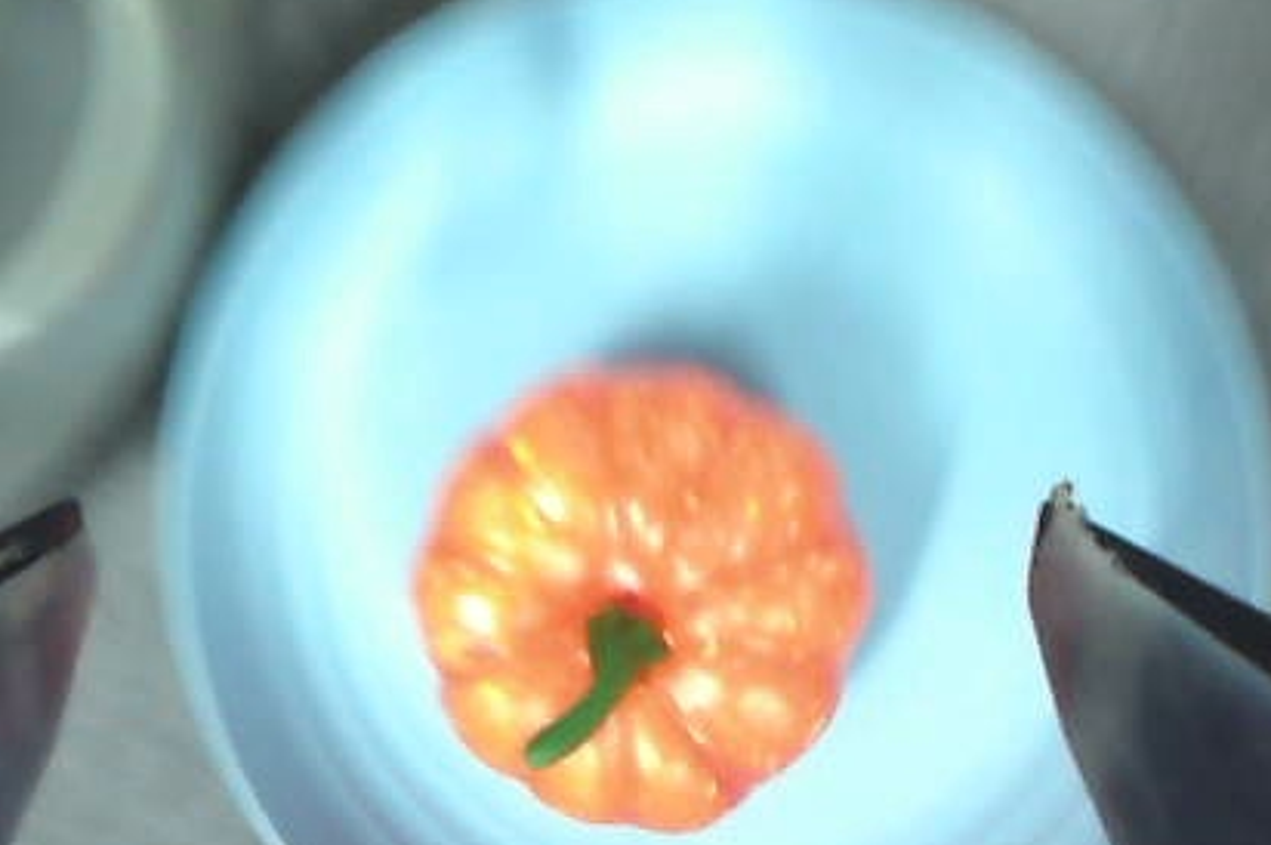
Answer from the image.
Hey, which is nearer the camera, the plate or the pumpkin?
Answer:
The pumpkin
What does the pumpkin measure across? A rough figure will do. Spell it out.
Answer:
Three inches
